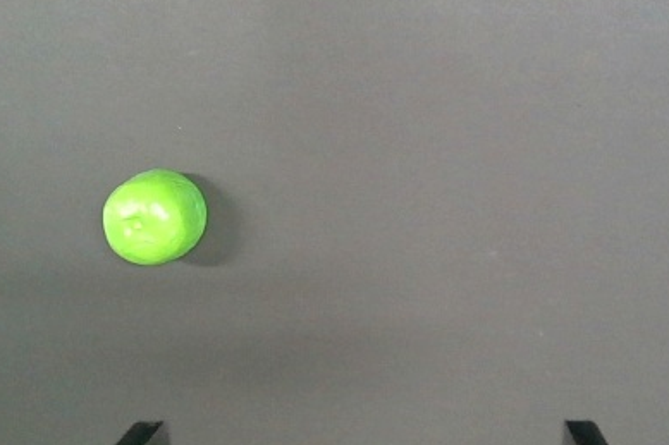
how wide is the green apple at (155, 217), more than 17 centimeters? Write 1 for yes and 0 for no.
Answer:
0
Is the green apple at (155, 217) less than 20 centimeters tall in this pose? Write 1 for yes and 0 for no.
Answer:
1
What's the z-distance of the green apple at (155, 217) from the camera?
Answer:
51.6 centimeters
